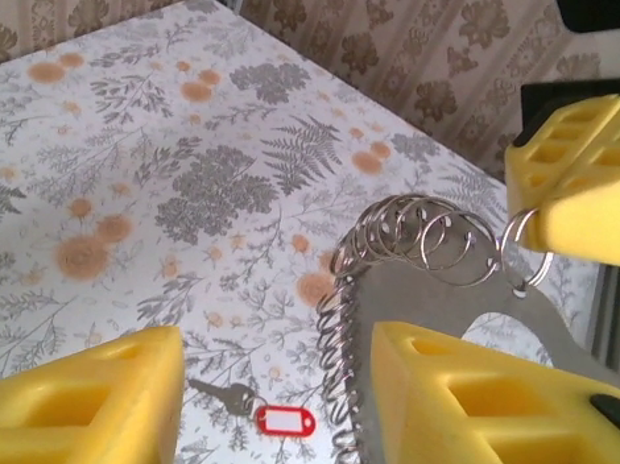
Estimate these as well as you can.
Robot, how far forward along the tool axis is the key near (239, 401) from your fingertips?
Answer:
Something like 21.0 cm.
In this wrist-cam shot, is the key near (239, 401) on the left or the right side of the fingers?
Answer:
Pretty sure it's left.
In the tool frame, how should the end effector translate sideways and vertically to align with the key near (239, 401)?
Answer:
You'd move 2.5 cm to the left and 27.7 cm down.
